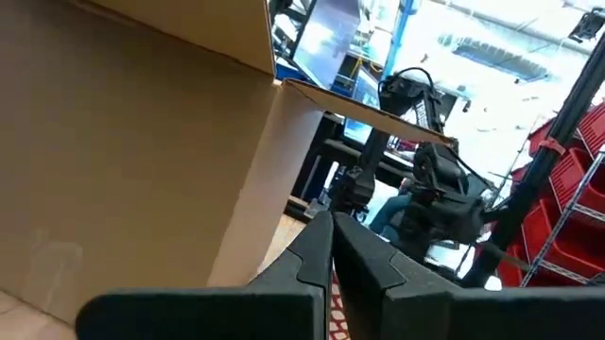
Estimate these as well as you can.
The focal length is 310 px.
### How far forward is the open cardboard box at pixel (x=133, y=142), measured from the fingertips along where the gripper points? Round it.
13 centimeters

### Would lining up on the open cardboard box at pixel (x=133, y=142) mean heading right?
no

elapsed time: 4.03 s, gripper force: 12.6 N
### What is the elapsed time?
4.03 s

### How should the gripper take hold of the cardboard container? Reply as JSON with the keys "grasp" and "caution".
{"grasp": "pinch one of the thin upright walls or a flap between the fingers", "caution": "use a light grip so the cardboard doesn't crease or tear"}

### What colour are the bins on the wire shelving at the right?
The bins on the shelving are red.

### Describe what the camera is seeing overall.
The view is tilted, with a large piece of open packaging filling the left side and the dark gripper fingers at the bottom. Behind it is a bright, cluttered workspace with black robotic equipment, screens and a rack of bins on the right.

